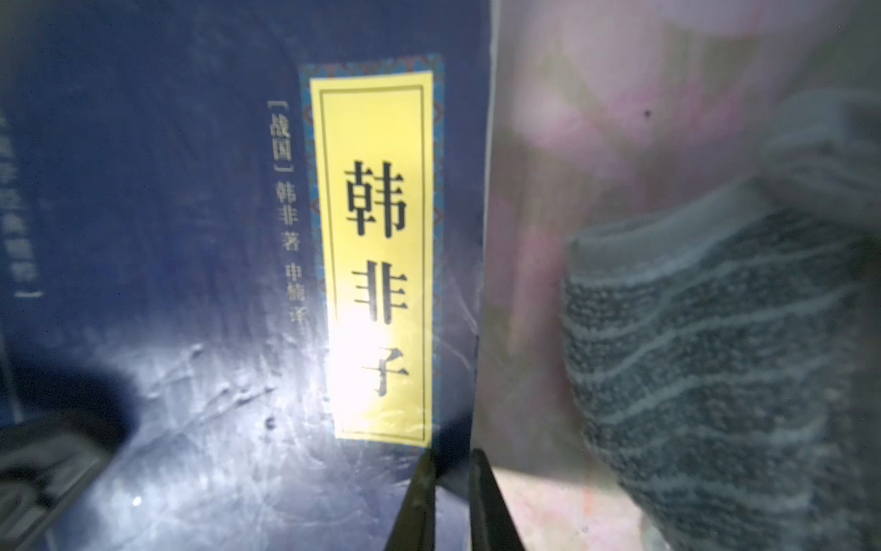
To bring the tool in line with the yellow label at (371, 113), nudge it left.
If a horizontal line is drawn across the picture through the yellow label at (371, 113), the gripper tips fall below it.
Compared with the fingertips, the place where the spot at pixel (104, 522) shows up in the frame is lower.
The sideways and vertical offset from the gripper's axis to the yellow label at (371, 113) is 0.020 metres left and 0.088 metres up.
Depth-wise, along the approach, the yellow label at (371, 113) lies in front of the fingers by 0.016 metres.
